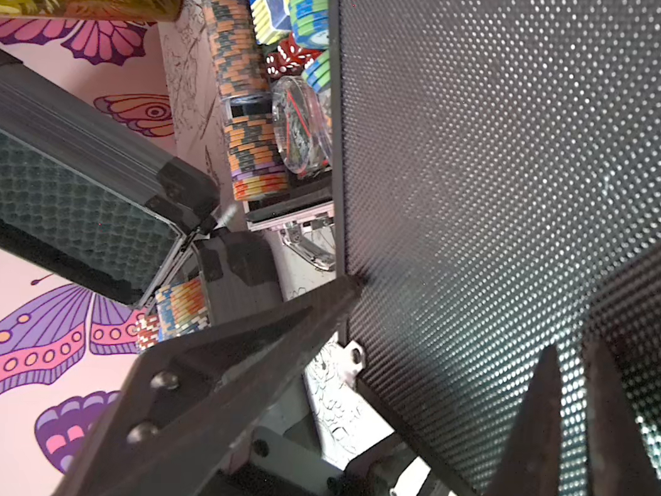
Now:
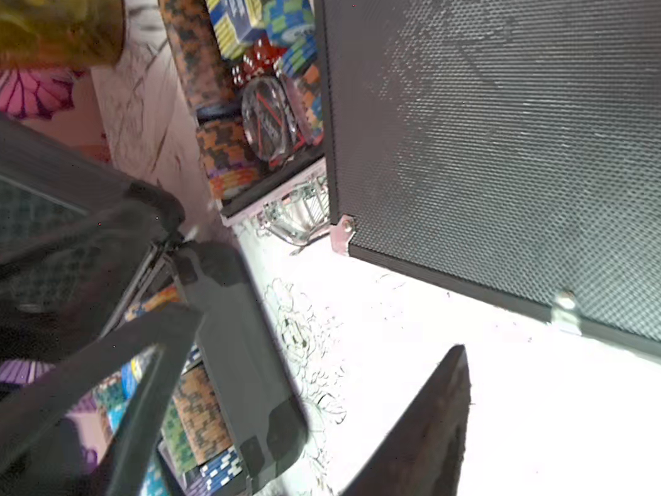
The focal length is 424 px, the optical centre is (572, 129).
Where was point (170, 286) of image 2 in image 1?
[196, 279]
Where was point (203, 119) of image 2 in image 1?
[235, 110]
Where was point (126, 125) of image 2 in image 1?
[183, 84]
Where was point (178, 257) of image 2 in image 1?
[206, 249]
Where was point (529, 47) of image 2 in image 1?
[657, 195]
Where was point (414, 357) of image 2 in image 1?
hidden
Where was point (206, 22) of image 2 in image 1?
out of view
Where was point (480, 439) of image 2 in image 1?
out of view
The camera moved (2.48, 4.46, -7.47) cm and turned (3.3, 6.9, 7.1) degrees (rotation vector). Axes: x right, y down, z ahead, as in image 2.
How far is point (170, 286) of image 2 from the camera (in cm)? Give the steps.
In image 1: (196, 279)
Lens distortion: small, but non-square pixels can throw off triangulation
Estimated depth ≈ 38.1 cm
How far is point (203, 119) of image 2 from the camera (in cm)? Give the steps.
In image 1: (235, 110)
Lens distortion: small
Without the rotation = (235, 110) rotated by (-3.3, -6.9, -7.1) degrees = (143, 184)
Shift in y = 184 - 119 = 65 px
Pixels from centre = 184 - 129 = 55 px
Depth = (focal length × move down - pixels from centre × move ahead) / shift = (424 × 4.46 - 55 × (-7.47)) / 65 = (1891.04 - (-410.85)) / 65 = 2301.89 / 65 = 35.4 cm
